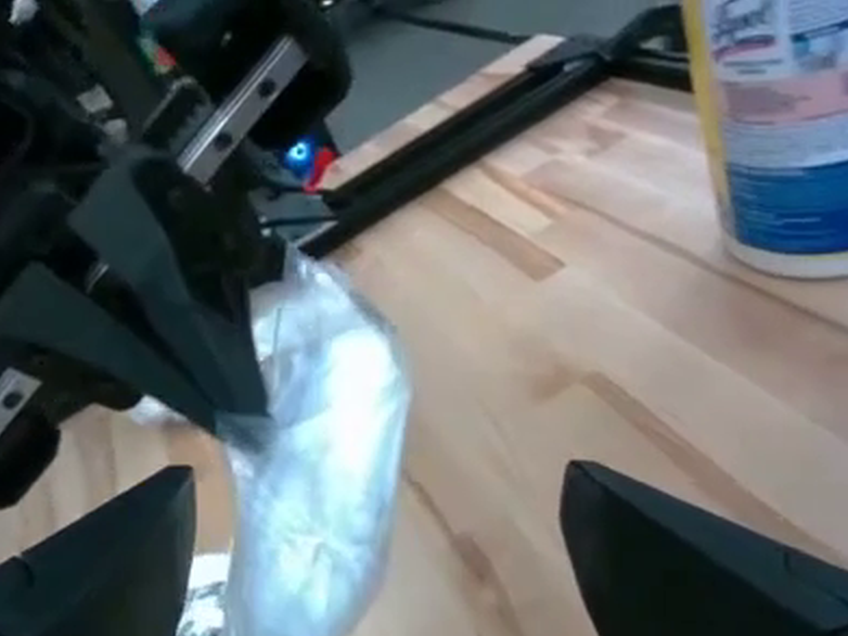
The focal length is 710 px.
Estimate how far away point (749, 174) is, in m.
0.345
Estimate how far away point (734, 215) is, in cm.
37.5
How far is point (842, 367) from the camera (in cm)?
32.1
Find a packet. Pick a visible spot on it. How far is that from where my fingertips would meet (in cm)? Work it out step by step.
Where the fingertips would meet: pixel (396, 503), depth ≈ 10.9 cm
Packet: pixel (322, 465), depth ≈ 14.7 cm
Forward = object depth - fingertip depth = 14.7 - 10.9 = 3.8 cm
Right of the fingertips ≈ -1.2 cm
Down from the fingertips ≈ -0.1 cm
Distance = √(forward² + right² + down²) = √(3.8² + (-1.2)² + (-0.1)²) = 4.0 cm
